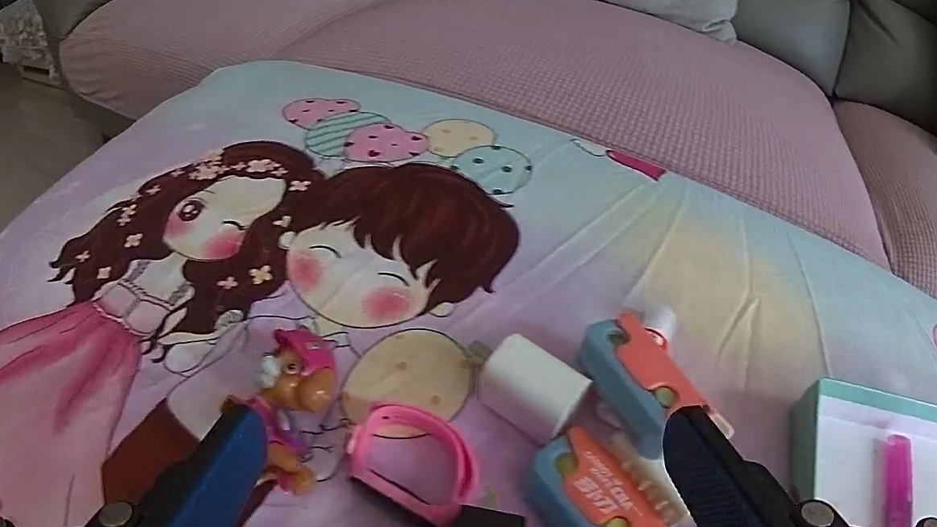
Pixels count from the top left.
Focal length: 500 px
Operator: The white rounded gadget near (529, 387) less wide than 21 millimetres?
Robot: no
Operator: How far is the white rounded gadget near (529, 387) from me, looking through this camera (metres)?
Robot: 0.205
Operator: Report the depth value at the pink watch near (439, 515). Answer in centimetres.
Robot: 18.3
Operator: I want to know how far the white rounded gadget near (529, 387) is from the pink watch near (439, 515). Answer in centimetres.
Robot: 6.6
